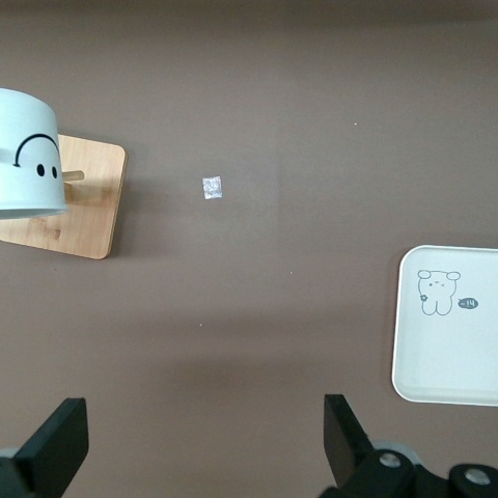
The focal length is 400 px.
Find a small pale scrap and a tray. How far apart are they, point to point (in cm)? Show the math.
Small pale scrap: pixel (211, 184), depth: about 55.8 cm
Tray: pixel (477, 341), depth: about 55.8 cm
Difference across the image: about 43.3 cm
Depth difference = 55.8 - 55.8 = 0.0 cm
Total distance = sqrt(difference across the image^2 + depth difference^2) = sqrt(43.3^2 + 0.0^2) = 43.3 cm
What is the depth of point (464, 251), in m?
0.552
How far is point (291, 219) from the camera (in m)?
0.558
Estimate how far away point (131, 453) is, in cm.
57.8
